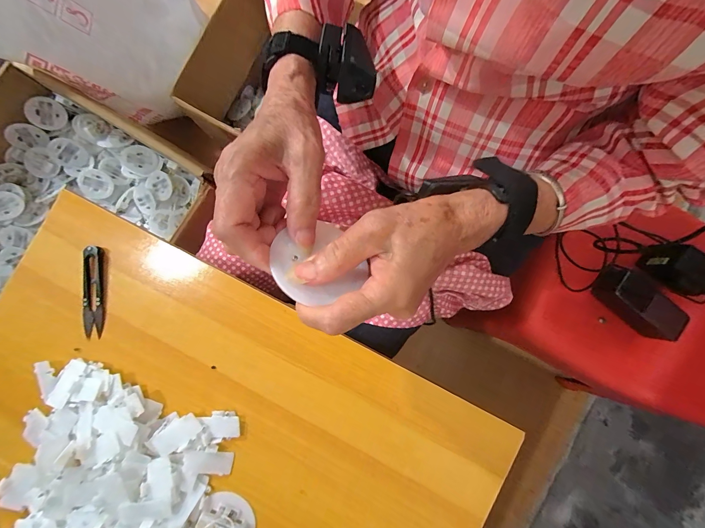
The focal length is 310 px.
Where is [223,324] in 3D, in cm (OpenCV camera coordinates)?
(-14.9, 7.0, 35.4)

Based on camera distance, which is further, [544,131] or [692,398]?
[692,398]

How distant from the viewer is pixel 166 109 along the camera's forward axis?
72.8cm

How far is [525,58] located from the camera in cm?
17.0

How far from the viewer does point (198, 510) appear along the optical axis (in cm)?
32.5

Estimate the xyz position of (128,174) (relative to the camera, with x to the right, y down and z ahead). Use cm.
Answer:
(-53.6, -21.6, 73.4)

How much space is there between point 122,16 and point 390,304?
0.82 m

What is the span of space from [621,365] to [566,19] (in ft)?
1.97

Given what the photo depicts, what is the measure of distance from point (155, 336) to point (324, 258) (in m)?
0.27

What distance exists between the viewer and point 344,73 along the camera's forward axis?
8.86 inches

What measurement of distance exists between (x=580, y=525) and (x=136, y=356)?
954 millimetres

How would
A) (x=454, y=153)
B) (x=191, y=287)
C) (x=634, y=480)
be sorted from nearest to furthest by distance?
(x=454, y=153) → (x=191, y=287) → (x=634, y=480)

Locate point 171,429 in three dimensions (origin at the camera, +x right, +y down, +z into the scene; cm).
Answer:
(-19.3, 17.6, 32.6)

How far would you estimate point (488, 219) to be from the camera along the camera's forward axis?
0.683ft

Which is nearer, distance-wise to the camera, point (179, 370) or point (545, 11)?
point (545, 11)

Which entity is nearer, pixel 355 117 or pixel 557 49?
pixel 557 49

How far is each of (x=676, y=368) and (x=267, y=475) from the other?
69.1 centimetres

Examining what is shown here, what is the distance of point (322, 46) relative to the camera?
0.22 metres

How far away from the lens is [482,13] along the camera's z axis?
6.72 inches

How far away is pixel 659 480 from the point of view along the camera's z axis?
0.60m

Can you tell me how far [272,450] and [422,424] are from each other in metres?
0.17

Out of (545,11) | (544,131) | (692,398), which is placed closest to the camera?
(545,11)

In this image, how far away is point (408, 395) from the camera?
1.131 ft
